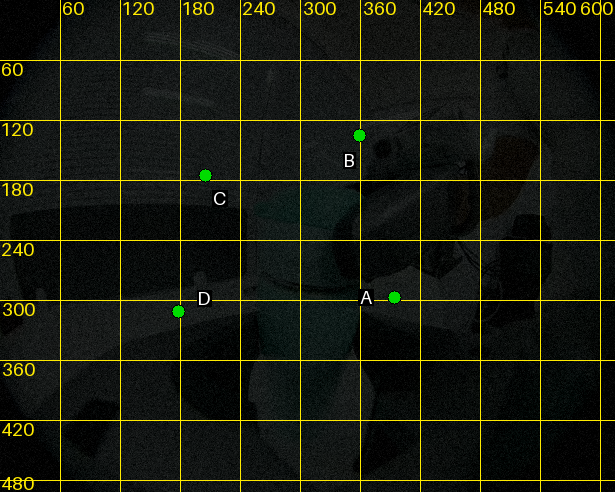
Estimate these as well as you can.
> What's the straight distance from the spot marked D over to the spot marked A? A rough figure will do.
0.62 m
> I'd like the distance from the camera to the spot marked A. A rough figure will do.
0.42 m
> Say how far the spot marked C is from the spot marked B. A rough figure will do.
1.30 m
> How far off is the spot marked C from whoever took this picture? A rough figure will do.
0.39 m
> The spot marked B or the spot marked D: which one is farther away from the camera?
The spot marked B
